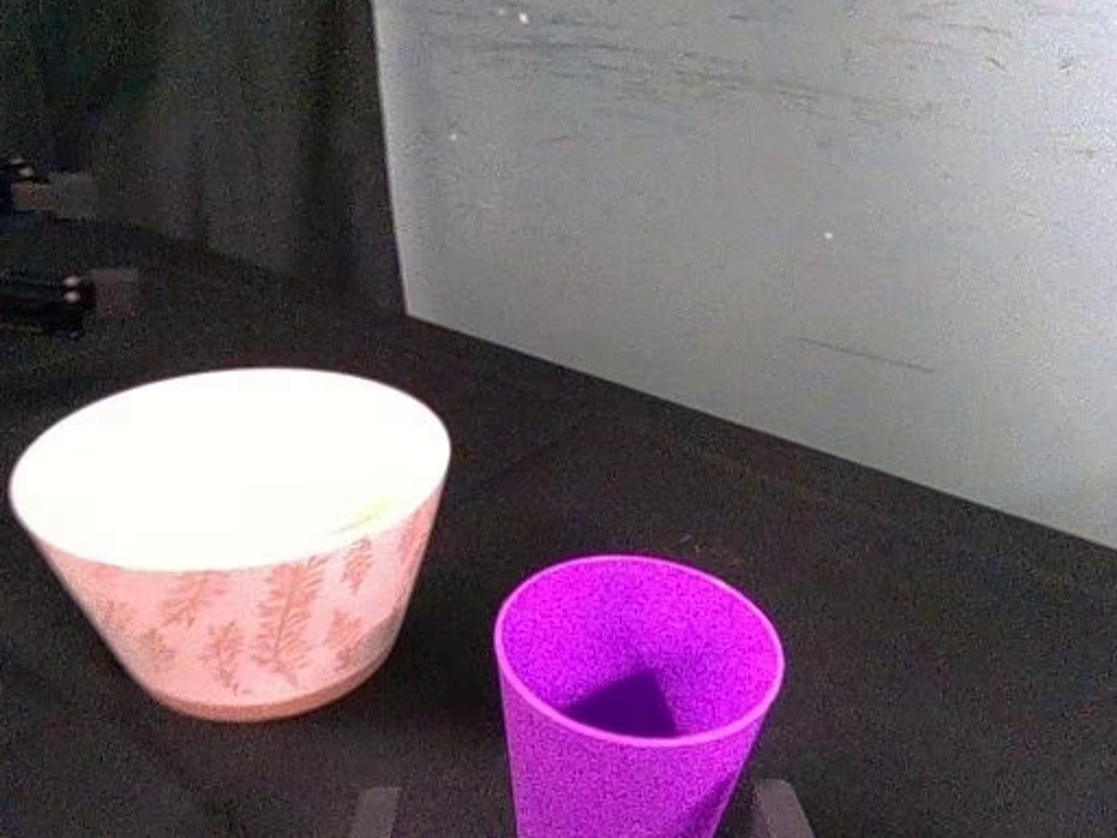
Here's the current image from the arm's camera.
will need to grip the leaf-patterned bowl, how wide is it
Report lengths in inches.
4.4
Say which is more distant from the camera: the cup near (640, 671) or the leaf-patterned bowl.
leaf-patterned bowl
